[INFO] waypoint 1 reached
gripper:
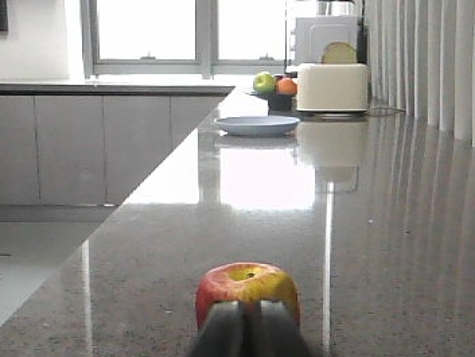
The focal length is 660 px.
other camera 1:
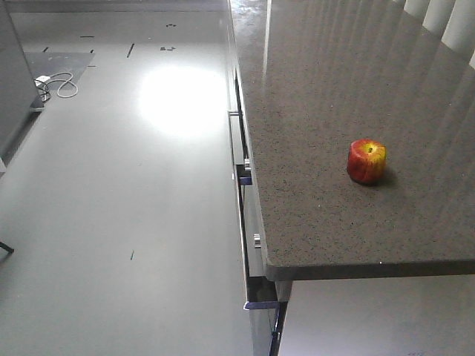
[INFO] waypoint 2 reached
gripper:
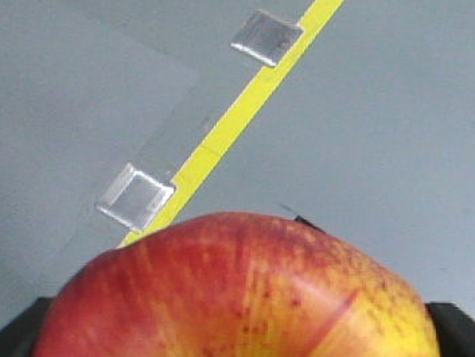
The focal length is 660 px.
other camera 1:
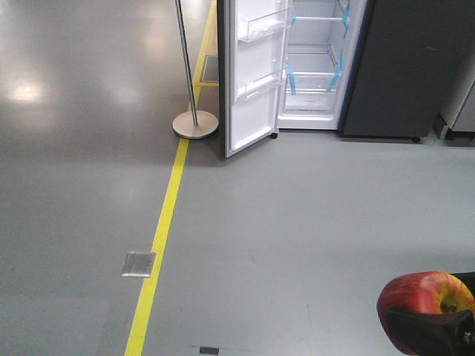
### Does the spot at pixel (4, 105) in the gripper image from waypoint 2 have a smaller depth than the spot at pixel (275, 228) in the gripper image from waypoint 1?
nope

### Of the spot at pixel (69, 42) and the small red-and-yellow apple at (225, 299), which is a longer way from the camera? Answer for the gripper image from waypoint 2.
the spot at pixel (69, 42)

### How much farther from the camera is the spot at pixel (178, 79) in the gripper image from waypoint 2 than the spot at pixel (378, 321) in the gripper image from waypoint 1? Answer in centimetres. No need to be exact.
85 centimeters

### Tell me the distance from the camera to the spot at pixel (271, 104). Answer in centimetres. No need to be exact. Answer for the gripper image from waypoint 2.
133 centimeters

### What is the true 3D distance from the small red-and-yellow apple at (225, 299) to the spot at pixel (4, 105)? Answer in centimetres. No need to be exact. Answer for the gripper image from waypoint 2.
141 centimeters

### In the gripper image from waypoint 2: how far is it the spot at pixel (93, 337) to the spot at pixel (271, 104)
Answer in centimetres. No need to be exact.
125 centimeters

